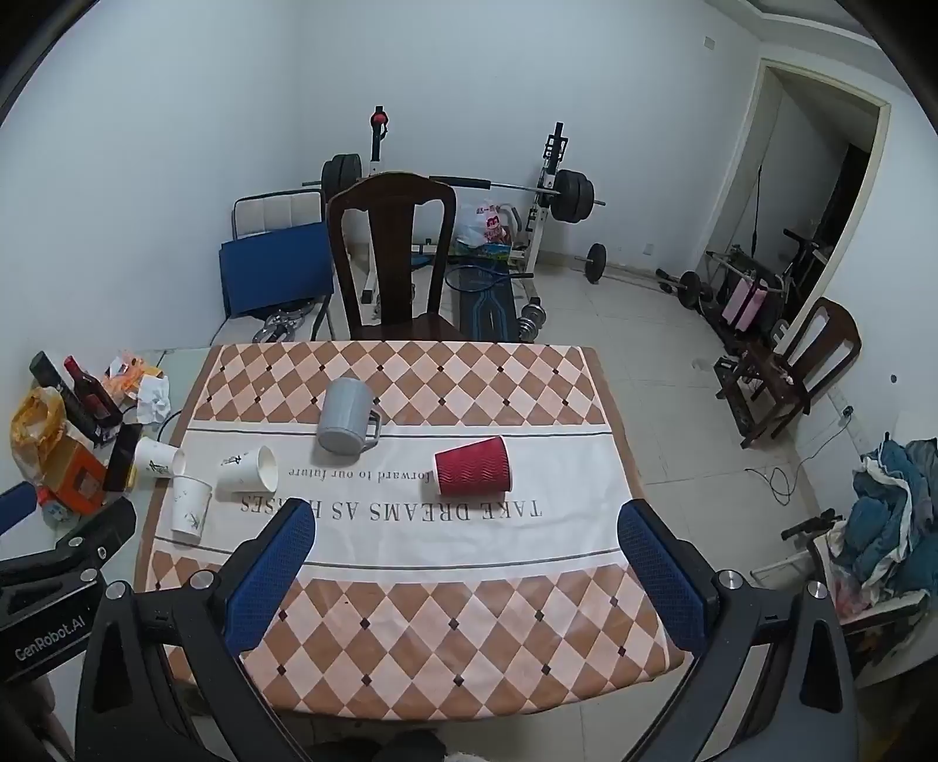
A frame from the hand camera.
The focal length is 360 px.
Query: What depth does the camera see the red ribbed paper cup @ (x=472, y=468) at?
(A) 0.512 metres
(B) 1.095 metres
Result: (A)
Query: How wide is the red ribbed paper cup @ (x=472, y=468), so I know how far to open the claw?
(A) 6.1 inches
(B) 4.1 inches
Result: (B)
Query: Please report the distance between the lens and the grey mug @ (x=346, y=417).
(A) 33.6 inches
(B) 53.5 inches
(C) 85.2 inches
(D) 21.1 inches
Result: (D)
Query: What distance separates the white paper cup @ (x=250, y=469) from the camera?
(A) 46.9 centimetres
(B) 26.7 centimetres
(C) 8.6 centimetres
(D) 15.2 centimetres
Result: (A)
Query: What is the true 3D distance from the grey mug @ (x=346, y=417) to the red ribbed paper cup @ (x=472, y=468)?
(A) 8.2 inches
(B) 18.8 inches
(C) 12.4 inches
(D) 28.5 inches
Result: (A)
